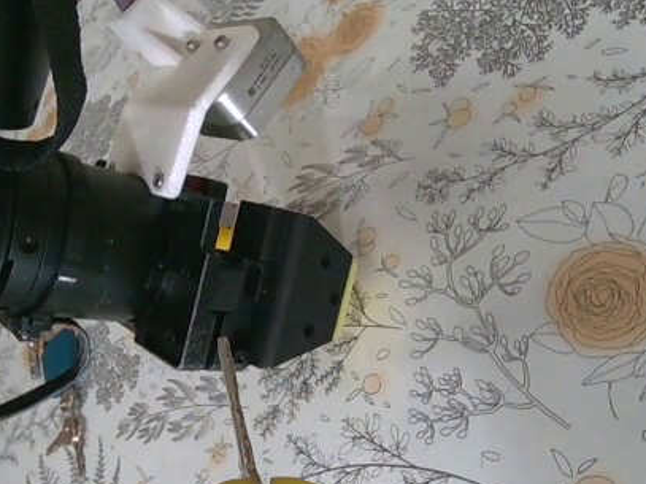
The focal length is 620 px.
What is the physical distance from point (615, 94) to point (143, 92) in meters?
0.179

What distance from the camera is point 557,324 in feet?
0.751

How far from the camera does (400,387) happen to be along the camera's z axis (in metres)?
0.258

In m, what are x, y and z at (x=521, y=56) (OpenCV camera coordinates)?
(0.084, -0.079, 0.278)

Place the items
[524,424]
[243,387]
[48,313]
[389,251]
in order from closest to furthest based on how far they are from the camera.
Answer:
[48,313] → [524,424] → [389,251] → [243,387]

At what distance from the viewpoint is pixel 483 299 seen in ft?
0.819

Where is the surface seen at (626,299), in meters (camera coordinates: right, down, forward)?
(0.101, 0.020, 0.218)

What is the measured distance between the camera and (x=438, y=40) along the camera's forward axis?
0.310 metres

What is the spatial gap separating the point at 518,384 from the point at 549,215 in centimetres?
6.5

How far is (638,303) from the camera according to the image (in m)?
0.215

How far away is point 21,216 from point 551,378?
185 millimetres

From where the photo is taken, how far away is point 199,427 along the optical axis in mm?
322

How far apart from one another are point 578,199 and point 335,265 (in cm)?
9.3

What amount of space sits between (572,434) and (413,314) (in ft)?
0.254

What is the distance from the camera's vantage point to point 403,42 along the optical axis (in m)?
0.324

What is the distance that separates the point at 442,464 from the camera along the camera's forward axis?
23.6cm

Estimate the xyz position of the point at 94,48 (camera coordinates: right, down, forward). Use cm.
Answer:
(-21.7, -18.4, 57.8)

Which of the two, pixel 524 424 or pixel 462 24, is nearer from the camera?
pixel 524 424

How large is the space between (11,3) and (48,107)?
0.505 meters

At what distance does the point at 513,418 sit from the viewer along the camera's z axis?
0.742 feet

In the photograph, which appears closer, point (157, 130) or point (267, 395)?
point (157, 130)

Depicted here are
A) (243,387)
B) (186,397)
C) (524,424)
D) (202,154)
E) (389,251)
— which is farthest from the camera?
(202,154)

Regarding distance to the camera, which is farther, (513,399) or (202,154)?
(202,154)
